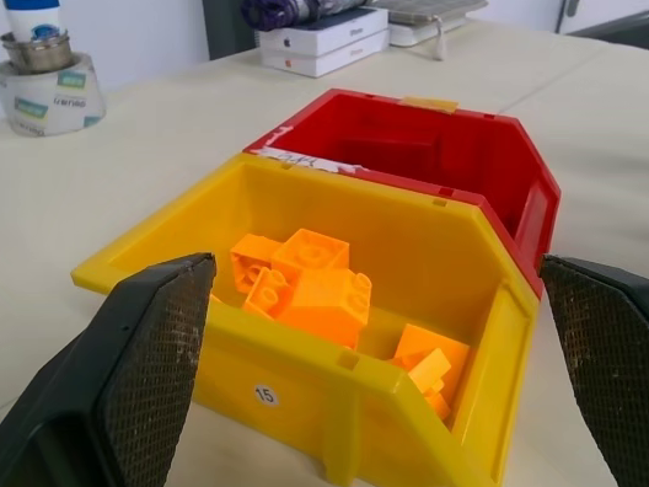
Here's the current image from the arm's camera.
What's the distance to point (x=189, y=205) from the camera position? around 23.6 cm
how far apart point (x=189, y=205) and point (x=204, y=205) around 1.1 cm
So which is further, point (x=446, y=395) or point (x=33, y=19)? point (x=33, y=19)
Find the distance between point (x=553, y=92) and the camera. around 56.3 cm
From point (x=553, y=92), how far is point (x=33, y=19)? around 55.3 cm
